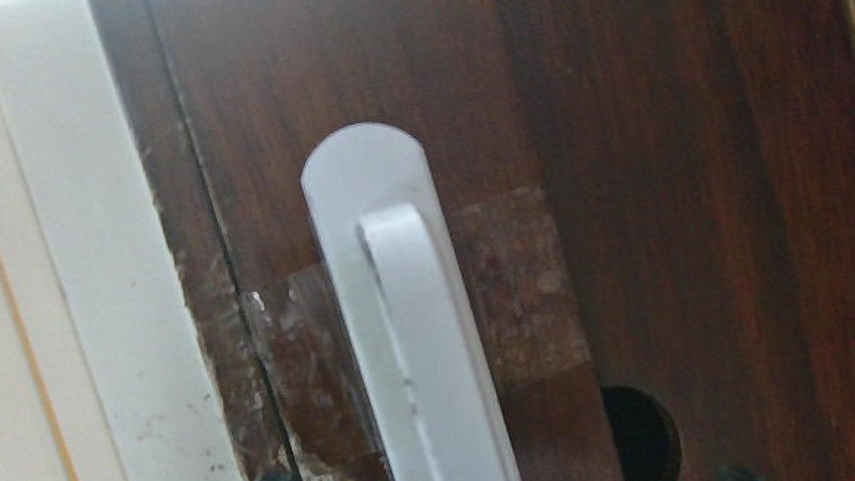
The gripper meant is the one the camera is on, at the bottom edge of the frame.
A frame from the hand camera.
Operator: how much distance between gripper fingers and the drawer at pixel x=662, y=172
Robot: The gap is 3.6 in.
